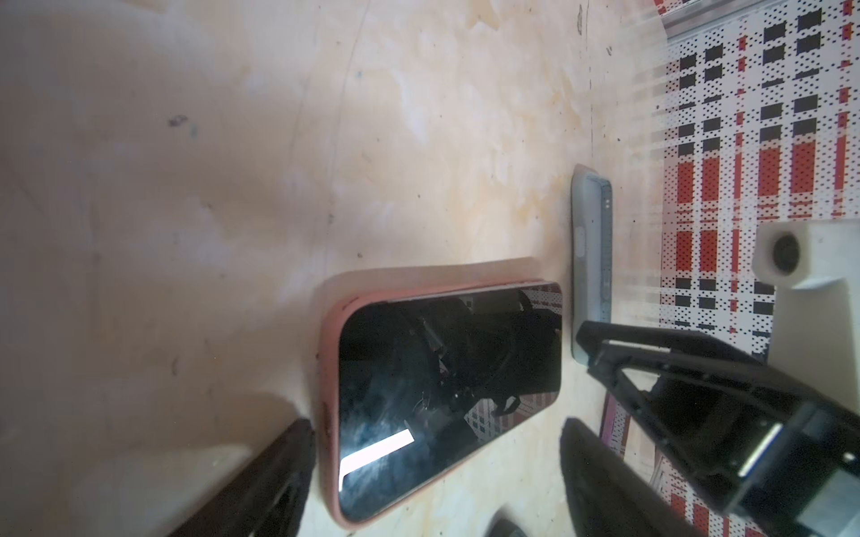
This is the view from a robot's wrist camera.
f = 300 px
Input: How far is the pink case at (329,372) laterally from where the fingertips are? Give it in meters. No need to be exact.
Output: left 0.03 m
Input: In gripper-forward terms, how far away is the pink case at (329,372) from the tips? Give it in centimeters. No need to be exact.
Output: approximately 1 cm
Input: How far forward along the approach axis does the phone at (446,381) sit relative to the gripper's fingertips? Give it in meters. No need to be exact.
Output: approximately 0.03 m
